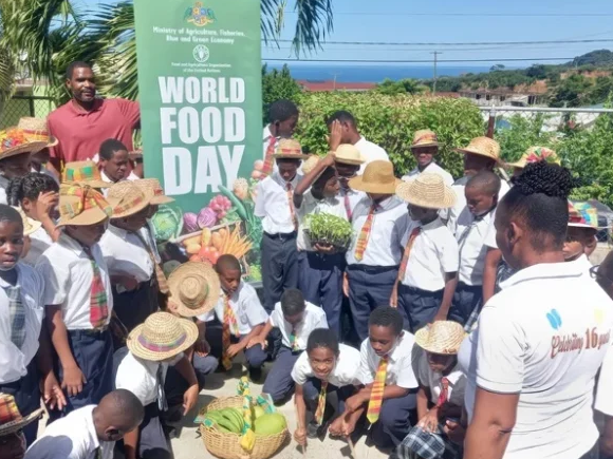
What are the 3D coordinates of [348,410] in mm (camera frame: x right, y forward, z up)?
(294, 4190, -1285)

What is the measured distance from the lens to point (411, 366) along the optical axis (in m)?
4.14

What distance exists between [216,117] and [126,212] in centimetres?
215

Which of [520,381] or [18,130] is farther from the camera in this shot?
[18,130]

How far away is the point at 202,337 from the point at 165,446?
1.17 meters

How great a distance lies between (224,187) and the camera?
604cm

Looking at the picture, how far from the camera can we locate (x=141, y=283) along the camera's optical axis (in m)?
4.34

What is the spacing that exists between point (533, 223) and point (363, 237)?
2.78 m

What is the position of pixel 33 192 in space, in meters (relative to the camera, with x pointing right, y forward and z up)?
(-1.76, 3.74, 0.24)

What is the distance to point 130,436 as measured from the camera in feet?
12.0

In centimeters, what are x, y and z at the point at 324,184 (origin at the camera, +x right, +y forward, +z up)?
(16, 519, 40)

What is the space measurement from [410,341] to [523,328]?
7.32ft

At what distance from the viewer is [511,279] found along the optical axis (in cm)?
218

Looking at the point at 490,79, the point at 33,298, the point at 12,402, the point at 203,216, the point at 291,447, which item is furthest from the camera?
the point at 490,79

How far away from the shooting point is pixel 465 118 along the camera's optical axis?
839 cm

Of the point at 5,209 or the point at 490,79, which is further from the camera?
the point at 490,79

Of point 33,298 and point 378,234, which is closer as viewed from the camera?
point 33,298

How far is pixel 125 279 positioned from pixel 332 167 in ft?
6.62

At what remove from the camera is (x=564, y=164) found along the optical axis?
27.6 feet

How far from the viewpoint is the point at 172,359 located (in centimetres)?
393

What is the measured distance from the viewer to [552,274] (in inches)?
82.3

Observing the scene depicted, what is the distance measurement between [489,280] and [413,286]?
64 cm

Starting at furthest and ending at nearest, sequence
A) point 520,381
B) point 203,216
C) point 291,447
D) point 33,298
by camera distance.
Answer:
point 203,216, point 291,447, point 33,298, point 520,381
